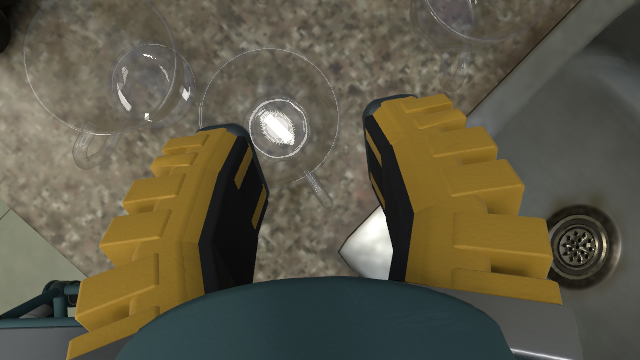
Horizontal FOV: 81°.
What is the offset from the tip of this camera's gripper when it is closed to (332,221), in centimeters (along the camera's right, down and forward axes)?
(1.2, 3.6, 18.4)

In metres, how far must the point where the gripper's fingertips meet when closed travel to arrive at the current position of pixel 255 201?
0.021

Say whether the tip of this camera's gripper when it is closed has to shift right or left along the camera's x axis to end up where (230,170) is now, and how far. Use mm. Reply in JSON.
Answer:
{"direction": "left", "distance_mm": 22}

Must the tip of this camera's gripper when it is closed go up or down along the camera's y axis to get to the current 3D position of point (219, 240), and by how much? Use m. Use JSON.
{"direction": "down", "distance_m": 0.017}

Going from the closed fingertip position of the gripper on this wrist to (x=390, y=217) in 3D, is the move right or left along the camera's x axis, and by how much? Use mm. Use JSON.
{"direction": "right", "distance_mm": 21}

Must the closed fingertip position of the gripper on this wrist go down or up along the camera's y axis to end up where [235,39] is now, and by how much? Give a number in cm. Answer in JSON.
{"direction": "up", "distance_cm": 10.6}

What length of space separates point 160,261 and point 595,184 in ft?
1.730

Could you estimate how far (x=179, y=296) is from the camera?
2.73 inches

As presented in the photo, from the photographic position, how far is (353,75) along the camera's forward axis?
0.297m

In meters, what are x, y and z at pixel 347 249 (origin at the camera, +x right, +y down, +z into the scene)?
(0.022, 0.056, 0.302)

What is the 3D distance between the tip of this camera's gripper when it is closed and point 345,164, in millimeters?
184

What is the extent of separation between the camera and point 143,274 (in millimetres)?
74

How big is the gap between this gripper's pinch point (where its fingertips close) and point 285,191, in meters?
0.183

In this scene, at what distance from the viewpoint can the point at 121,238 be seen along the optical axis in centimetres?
8.3

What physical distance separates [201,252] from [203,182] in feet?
0.073

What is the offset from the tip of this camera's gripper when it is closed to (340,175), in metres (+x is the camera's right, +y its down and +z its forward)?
(0.019, -0.001, 0.182)

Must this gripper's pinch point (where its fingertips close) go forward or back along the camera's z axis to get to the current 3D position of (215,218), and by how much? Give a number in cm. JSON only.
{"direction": "back", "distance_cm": 3.1}

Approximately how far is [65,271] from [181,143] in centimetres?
124.7

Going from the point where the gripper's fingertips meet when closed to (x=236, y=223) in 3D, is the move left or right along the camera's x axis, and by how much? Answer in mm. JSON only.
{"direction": "left", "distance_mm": 20}

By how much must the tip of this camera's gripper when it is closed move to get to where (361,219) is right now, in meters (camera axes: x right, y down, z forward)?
(0.036, 0.035, 0.185)
